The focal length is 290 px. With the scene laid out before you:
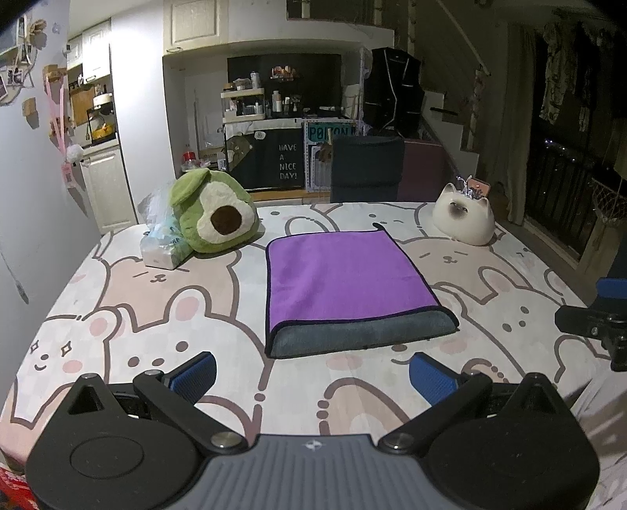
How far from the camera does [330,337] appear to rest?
0.398 meters

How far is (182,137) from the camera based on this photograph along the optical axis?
2.011 meters

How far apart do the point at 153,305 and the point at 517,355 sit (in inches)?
24.53

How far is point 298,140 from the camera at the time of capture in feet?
6.653

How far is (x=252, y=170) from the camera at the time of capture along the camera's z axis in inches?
84.45

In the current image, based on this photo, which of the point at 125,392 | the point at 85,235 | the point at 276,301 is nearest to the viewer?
the point at 125,392

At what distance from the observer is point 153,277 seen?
0.537 metres

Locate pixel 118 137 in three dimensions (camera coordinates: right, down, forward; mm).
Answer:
(-1490, -1147, 1674)

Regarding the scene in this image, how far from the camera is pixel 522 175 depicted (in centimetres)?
227.4

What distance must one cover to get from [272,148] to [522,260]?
195.1cm

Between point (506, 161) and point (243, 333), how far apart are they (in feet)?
10.639

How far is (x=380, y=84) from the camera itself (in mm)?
1701

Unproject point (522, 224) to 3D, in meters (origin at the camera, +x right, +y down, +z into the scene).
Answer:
(2.244, -0.665, 2.490)

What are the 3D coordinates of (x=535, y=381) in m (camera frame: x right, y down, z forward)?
(0.076, 0.032, 0.075)

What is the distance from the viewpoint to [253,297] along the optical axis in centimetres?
49.2

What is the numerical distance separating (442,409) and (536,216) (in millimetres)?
3322

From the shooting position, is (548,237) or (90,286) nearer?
(90,286)

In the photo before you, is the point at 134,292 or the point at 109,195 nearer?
the point at 134,292

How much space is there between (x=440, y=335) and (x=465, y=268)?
0.736 ft

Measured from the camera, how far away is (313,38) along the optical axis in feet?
4.850

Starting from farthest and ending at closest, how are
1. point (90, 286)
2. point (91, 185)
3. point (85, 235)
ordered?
point (91, 185)
point (85, 235)
point (90, 286)

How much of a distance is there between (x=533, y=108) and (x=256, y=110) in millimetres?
2642

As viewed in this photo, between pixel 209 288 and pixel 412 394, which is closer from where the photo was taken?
pixel 412 394
